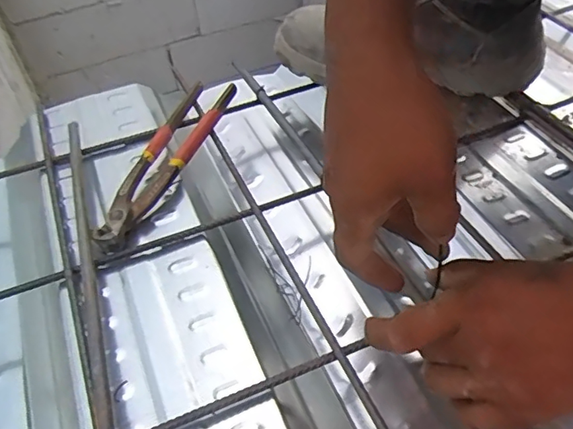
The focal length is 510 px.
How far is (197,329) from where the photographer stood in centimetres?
36.7

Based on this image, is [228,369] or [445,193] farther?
[228,369]

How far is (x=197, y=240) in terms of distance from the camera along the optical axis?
1.416 ft

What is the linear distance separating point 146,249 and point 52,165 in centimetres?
15.1

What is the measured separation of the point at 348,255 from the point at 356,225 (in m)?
0.027

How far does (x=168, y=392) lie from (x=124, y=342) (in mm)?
54

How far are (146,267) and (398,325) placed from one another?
222mm

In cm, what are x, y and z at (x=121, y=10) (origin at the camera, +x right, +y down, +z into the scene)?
(-66.5, -82.1, 202.5)

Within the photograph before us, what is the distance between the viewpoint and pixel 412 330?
0.885 ft

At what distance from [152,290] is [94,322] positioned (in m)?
0.057

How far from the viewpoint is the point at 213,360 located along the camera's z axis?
13.76 inches

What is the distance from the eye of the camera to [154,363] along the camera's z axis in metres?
0.349

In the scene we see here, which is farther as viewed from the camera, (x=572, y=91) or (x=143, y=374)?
(x=572, y=91)

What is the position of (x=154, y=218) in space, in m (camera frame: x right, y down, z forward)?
(-0.116, 0.004, 0.445)

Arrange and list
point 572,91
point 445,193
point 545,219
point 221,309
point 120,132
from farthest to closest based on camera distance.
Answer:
1. point 572,91
2. point 120,132
3. point 545,219
4. point 221,309
5. point 445,193

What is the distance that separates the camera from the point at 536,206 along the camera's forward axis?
43.9cm

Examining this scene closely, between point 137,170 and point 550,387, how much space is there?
36.1 centimetres

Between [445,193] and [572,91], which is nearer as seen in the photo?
[445,193]

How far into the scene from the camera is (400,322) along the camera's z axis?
27.4 cm

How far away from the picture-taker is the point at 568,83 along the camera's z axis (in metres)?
0.624

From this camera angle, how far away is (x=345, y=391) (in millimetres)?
373

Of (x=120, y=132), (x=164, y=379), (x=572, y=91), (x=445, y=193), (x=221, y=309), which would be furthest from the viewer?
(x=572, y=91)

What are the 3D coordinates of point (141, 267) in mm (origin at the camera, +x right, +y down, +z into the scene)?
(-118, 43, 411)
